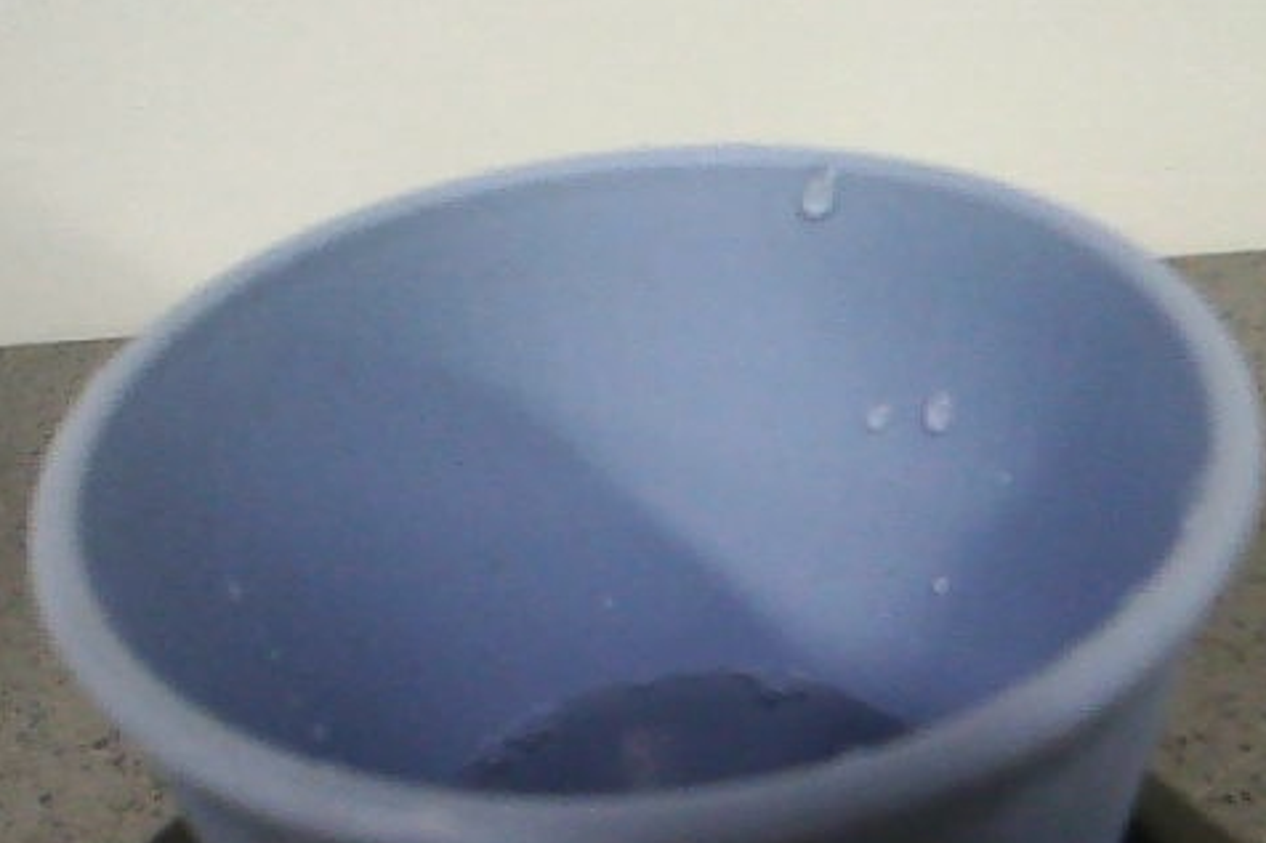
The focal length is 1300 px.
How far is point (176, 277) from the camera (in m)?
0.36
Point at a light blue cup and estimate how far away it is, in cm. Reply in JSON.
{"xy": [525, 440], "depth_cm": 12.5}
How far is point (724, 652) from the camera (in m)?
0.14
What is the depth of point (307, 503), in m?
0.11
